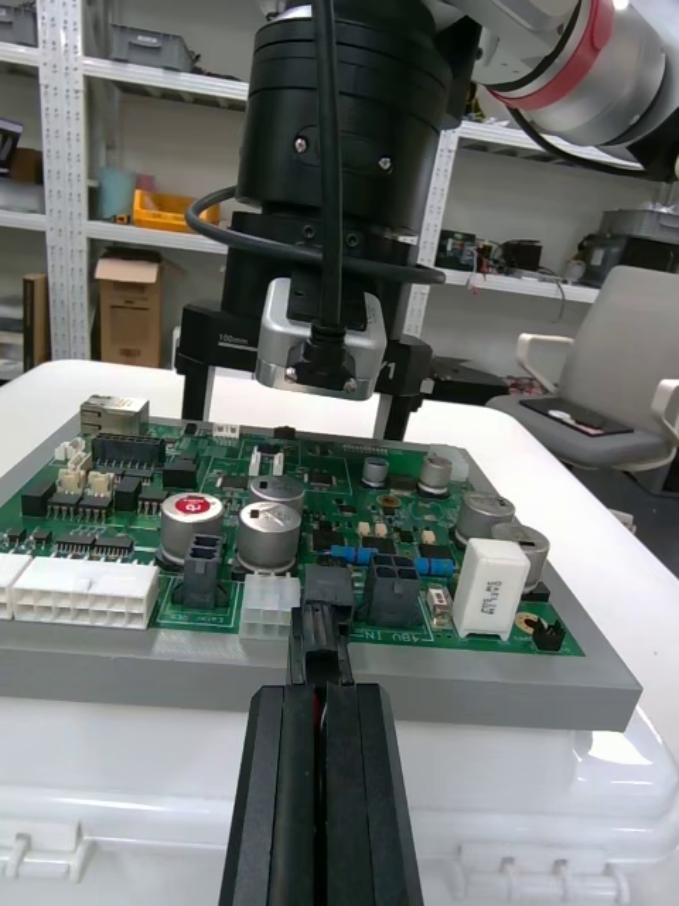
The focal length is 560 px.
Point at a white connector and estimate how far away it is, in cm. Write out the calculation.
Pixel: (45, 589)
Edges: (81, 625), (85, 561)
Size in pixels = sqrt((85 - 81)^2 + (625 - 561)^2) = 64 px
Actual size ≈ 1.6 cm
Depth = focal length * actual size / size in pixels = 560 * 1.6 / 64 = 14.0 cm
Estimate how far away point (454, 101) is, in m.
0.246
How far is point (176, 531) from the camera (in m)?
0.158
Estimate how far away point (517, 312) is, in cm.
276.0
